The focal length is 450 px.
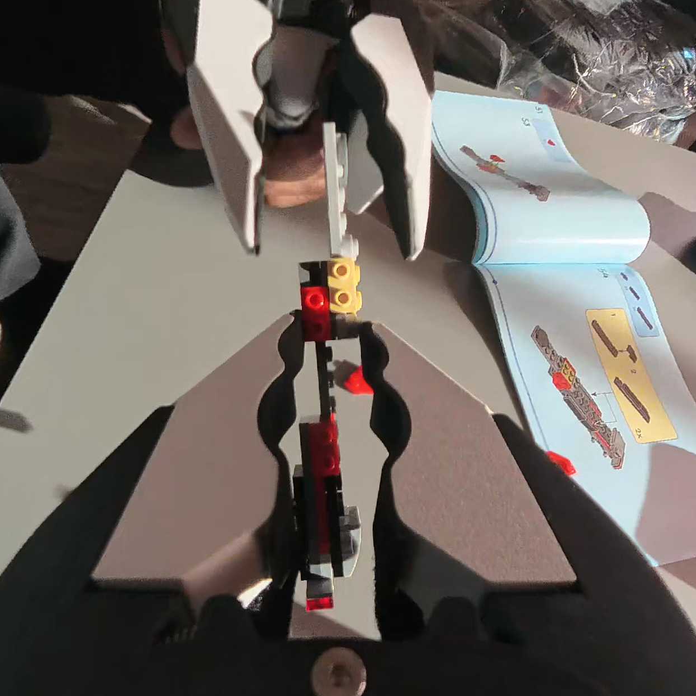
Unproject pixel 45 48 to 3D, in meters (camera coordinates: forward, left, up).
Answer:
(0.283, 0.185, 0.184)

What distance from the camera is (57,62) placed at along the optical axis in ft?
0.949

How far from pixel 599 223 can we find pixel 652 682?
321mm

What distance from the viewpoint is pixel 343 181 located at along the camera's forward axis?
0.152 metres

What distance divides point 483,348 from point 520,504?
21.1 cm

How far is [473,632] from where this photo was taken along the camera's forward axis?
5.7cm

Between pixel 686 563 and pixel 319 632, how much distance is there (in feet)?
0.653

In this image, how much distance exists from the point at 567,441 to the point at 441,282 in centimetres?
12.1

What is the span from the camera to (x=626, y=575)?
0.214ft

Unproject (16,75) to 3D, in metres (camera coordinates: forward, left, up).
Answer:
(0.293, 0.211, 0.173)

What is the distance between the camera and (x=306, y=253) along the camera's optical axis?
0.283m

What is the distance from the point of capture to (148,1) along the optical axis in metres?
0.270

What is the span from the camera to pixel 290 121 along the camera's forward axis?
221 mm

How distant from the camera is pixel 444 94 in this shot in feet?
1.291

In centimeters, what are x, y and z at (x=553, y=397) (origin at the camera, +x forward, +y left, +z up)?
(27.0, -12.3, -3.0)

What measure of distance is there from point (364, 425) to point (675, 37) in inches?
39.36

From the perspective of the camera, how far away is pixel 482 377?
26.7 centimetres

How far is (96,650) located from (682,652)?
0.073m
